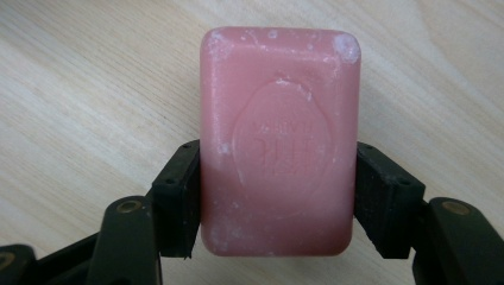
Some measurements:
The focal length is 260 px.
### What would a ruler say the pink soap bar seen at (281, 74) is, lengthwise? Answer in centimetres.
7.1

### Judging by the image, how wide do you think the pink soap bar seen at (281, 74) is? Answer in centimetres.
4.9

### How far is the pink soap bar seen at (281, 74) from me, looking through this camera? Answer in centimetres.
7.7

